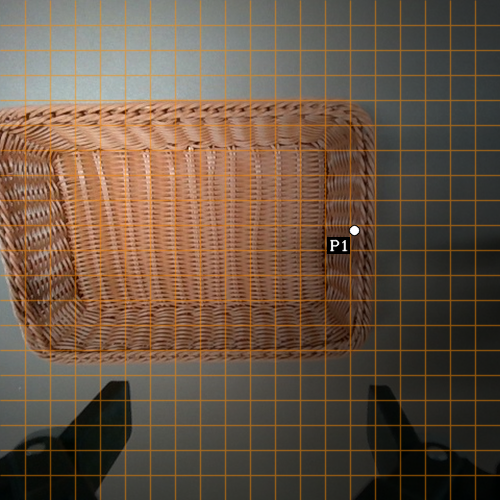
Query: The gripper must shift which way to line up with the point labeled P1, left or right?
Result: right
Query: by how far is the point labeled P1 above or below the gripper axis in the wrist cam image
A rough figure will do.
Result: up by 7 cm
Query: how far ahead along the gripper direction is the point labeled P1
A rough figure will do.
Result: about 23 cm
